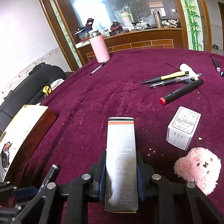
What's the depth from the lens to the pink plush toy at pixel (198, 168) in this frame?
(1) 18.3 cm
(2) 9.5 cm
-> 2
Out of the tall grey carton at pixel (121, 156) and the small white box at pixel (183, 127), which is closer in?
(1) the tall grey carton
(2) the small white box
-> 1
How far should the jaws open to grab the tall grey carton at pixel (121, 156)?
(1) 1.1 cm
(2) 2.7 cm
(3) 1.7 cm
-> 2
